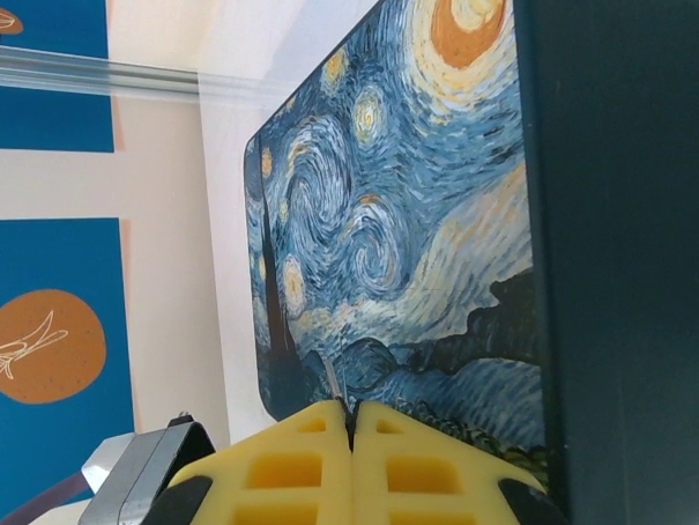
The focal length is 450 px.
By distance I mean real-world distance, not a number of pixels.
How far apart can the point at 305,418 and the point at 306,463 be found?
1.1 centimetres

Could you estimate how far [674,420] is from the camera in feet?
0.28

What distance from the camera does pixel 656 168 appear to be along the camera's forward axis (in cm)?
8.4

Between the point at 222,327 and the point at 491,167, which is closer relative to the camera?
the point at 491,167

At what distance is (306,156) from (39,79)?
744mm

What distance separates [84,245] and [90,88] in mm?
256

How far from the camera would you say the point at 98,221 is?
0.70m

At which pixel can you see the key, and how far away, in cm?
(334, 381), 14.2 cm

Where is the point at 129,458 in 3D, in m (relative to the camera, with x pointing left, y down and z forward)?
(0.068, 0.061, 0.138)

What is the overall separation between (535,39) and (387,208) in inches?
1.91

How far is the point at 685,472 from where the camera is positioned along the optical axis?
87 mm

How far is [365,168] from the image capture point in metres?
0.12

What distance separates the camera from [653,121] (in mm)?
84

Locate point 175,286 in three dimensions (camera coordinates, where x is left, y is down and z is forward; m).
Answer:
(0.286, 0.039, 0.738)

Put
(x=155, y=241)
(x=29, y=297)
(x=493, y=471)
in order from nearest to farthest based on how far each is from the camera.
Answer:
(x=493, y=471) < (x=29, y=297) < (x=155, y=241)

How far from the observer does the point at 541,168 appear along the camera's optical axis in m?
0.07

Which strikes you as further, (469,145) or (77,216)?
(77,216)

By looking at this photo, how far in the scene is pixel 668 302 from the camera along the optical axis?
85 mm
